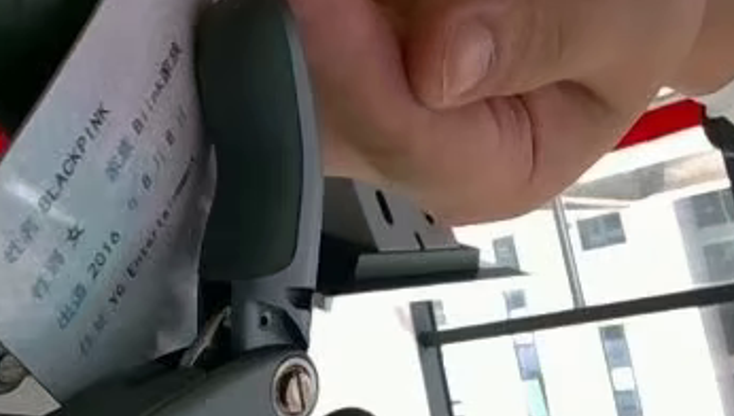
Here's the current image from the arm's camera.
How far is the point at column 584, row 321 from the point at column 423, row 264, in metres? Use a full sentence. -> Taking depth into account, the point at column 584, row 321 and the point at column 423, row 264 are 2.72 meters apart.
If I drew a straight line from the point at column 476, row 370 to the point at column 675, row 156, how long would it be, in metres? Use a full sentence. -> The actual distance between the point at column 476, row 370 and the point at column 675, row 156 is close to 1.20 meters.
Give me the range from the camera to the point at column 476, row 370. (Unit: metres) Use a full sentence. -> From the lens, the point at column 476, row 370 is about 4.09 meters away.
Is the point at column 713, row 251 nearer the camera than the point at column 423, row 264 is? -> No.
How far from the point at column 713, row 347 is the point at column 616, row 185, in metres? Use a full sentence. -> The real-world distance between the point at column 616, row 185 and the point at column 713, row 347 is approximately 0.72 meters.
